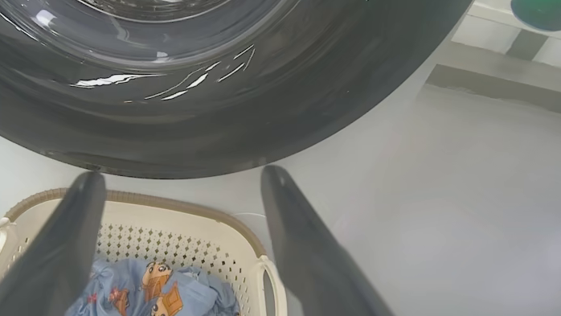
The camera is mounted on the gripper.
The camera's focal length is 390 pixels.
Does point (124,307) lie farther from the camera than point (281,186)? Return a boolean.
Answer: true
delta depth point (477,155) vs point (306,62)?
Answer: 786 millimeters
How far away from the viewer does the washing machine door at (161,93) sit?
Answer: 340 millimeters
How far is point (247,266) from me, looking through this camera?
Answer: 472 millimeters
depth from camera for point (480,227)
Answer: 892 millimeters
Would you say point (6,186) lies more than 200 millimeters from where the camera is? Return a boolean.
Answer: true
What is the distance between point (124,307) and the washing machine door at (161,93), measured point to point?
Answer: 240 millimeters
